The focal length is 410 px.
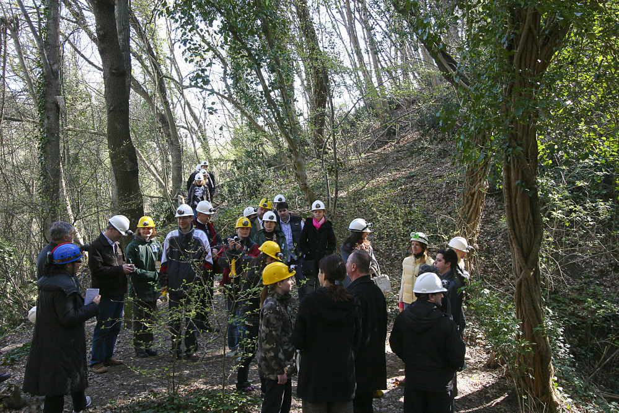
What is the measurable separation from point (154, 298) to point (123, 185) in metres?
2.25

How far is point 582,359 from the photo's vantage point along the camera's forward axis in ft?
24.5

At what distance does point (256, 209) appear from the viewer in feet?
26.2

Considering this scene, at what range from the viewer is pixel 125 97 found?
686 centimetres

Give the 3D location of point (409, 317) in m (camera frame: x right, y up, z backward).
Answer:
(0.80, -0.89, -3.30)

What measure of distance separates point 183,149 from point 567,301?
41.2 ft

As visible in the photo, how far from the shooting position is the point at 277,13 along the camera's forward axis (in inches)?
335

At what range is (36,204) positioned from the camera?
7555 mm

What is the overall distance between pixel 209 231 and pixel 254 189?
19.4 ft

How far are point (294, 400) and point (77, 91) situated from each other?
12733mm

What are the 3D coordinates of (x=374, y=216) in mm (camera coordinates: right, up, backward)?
(1513, -238, -9547)

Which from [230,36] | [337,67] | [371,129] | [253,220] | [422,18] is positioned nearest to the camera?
[422,18]

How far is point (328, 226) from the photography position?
21.2 feet

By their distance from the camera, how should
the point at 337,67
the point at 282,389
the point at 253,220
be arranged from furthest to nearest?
the point at 337,67 > the point at 253,220 > the point at 282,389

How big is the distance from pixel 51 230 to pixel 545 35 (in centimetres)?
531

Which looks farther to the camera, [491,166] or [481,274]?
[481,274]

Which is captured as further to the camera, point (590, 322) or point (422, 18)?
point (590, 322)

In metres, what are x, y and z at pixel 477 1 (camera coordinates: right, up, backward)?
(1.90, 2.31, -4.63)

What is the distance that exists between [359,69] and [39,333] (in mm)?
10295

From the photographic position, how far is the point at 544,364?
4734 mm

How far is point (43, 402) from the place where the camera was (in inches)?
169

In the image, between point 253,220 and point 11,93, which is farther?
point 11,93

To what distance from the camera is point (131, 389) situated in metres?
4.38
